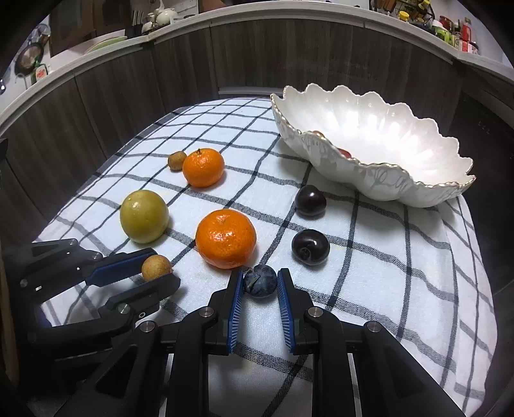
* **the orange fruit at column 225, row 238 measured width (mm):** 43
* **the dark blueberry at column 261, row 277/the yellow fruit at column 143, row 212 closer to camera:** dark blueberry
* **the dark blueberry at column 261, row 277 / the orange fruit at column 225, row 238 distance (mm):** 34
